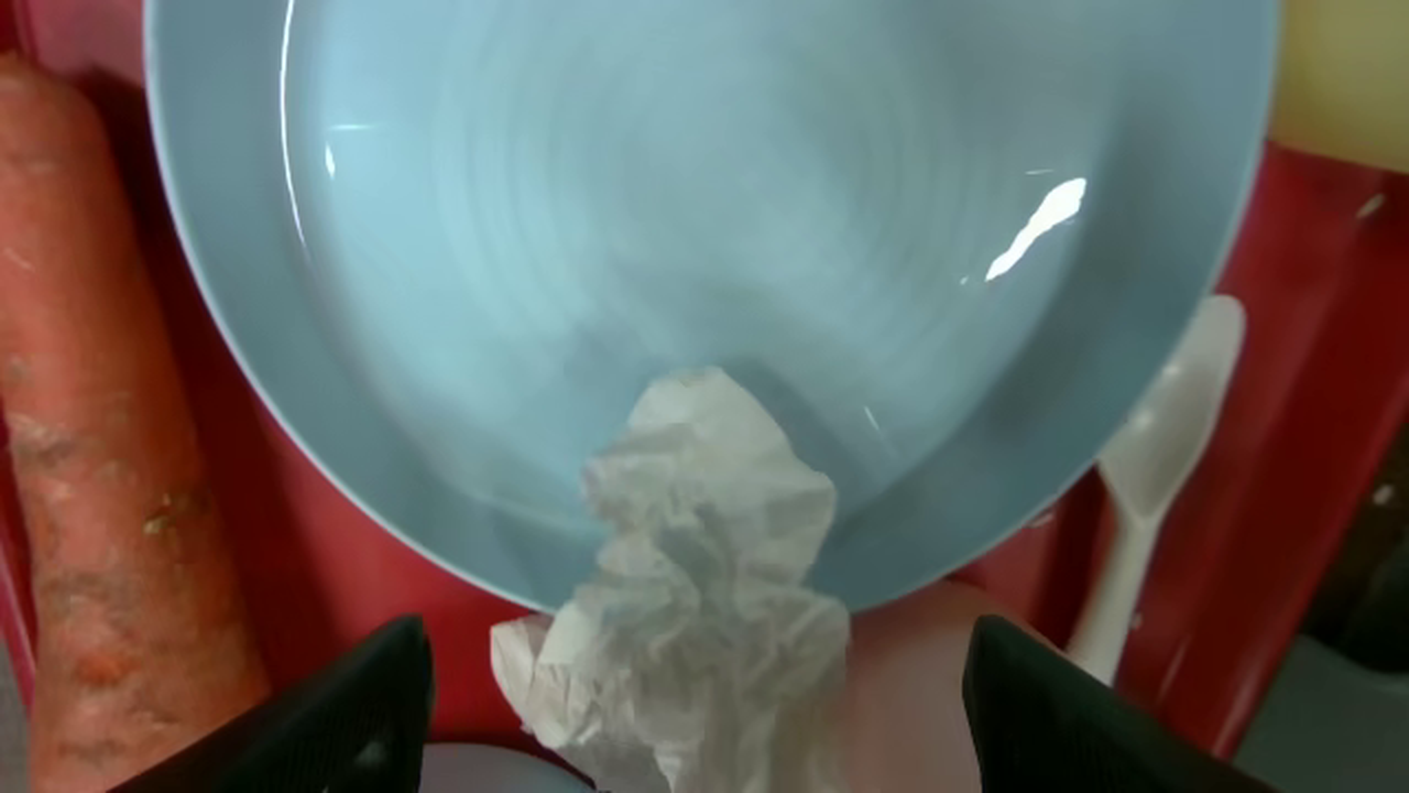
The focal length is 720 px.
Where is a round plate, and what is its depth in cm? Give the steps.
Position in the image: (883, 201)
Edges: (212, 303), (1194, 303)
Apparent size = 1194 − 212 = 982 px
Actual size ≈ 17.9 cm
Distance from the camera = focal length × actual size ÷ apparent size = 720 × 17.9 ÷ 982 = 13.1 cm
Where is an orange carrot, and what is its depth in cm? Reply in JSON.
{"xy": [148, 657], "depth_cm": 12.5}
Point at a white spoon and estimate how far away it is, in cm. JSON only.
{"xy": [1152, 452], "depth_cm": 16.9}
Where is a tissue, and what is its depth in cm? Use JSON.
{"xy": [672, 683], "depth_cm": 13.7}
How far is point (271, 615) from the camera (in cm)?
15.7
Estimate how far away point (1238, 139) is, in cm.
13.0
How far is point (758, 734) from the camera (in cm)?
12.9
